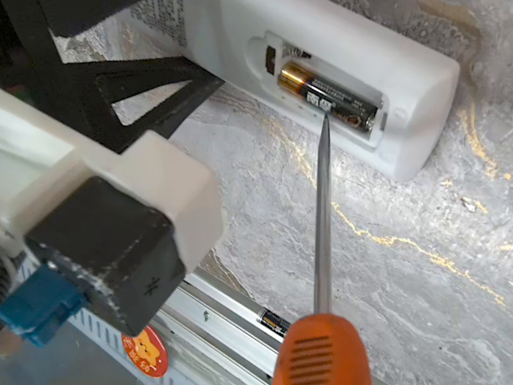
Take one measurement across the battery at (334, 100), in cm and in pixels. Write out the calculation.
Real span ~ 4.5 cm
Edge pixels: (280, 71), (373, 122)
Span in the image = sqrt((373 - 280)**2 + (122 - 71)**2) = 106 px
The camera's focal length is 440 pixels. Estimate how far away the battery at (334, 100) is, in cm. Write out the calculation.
Depth = focal length * real span / span in the image = 440 * 4.5 / 106 = 18.7 cm
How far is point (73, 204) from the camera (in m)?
0.120
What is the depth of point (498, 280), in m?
0.192
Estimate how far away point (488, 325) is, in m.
0.201
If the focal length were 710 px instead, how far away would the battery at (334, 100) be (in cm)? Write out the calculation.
Depth = focal length * real span / span in the image = 710 * 4.5 / 106 = 30.1 cm
